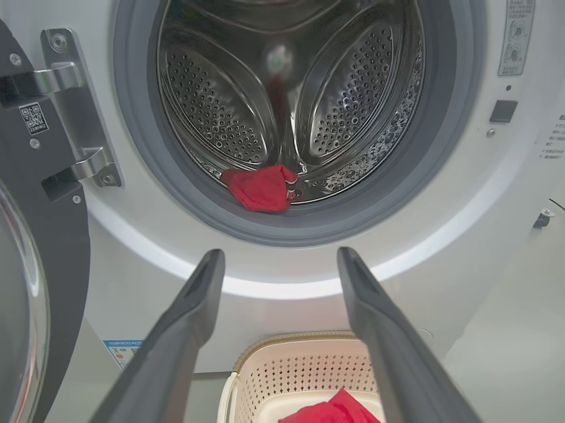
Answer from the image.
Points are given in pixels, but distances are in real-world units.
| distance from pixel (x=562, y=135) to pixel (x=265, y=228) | 11.8 in |
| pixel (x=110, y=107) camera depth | 9.1 in |
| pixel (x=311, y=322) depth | 15.3 in |
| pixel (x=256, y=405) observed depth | 16.2 in |
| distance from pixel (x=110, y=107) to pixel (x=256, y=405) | 16.7 in |
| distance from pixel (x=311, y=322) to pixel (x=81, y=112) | 13.7 in |
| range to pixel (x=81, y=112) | 8.9 in |
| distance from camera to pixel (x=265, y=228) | 12.7 in |
